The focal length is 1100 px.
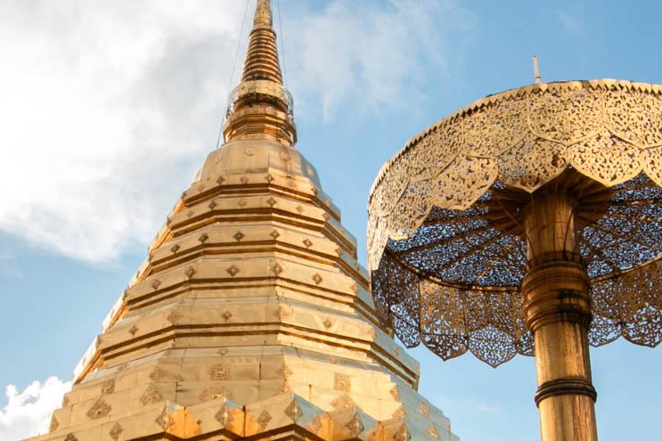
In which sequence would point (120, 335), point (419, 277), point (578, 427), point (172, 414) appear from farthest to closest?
point (120, 335) → point (172, 414) → point (419, 277) → point (578, 427)

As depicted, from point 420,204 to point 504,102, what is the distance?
75 cm

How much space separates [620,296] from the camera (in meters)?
8.13

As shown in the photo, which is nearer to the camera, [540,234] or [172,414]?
[540,234]

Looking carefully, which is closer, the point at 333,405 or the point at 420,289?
the point at 420,289

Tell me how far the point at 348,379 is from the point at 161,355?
6.40 ft

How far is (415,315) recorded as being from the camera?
8616 mm

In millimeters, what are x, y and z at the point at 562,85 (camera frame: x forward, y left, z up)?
(6319, -1284, 741)

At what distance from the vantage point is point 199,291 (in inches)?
489

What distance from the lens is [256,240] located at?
13.0 metres

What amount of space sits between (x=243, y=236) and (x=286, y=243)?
51cm

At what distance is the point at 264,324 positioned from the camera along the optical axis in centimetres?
1165

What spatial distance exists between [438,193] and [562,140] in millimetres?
737

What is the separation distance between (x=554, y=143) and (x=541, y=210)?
1.85 ft

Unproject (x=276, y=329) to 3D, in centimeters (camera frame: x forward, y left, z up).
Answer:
(1160, 57, -115)

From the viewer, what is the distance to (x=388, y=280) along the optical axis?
330 inches

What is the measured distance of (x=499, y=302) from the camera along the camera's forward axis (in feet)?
27.8

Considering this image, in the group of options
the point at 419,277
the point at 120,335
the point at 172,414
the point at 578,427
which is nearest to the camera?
the point at 578,427

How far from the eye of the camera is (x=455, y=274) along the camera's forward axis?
8.32 m

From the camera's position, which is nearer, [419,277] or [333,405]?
[419,277]

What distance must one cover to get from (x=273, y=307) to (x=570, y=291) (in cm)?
601

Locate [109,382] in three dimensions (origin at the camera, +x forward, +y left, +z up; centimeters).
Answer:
(1128, 231, -168)

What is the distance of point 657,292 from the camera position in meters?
8.02
